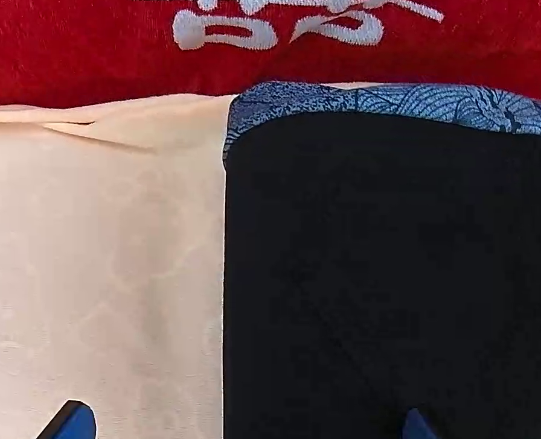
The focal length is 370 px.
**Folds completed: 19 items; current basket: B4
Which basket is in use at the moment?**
The basket in use at the moment is B4.

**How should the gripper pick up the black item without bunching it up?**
Pinch one edge gently and lift slowly

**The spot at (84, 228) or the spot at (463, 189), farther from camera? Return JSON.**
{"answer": "spot at (84, 228)"}

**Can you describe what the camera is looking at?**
Several pieces of fabric are laid next to each other. A red cloth with pale lettering runs across the top, a pale peach cloth is on the left, and a black item with a blue patterned edge is on the right. Two blue and black gripper tips show at the bottom.

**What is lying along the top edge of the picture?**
Red fabric with pale lettering

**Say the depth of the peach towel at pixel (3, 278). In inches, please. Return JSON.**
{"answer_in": 7.9}

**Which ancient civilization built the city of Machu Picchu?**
Machu Picchu was built by the Inca civilization.

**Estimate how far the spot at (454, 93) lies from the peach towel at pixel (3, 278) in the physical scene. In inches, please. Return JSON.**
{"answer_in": 11.4}

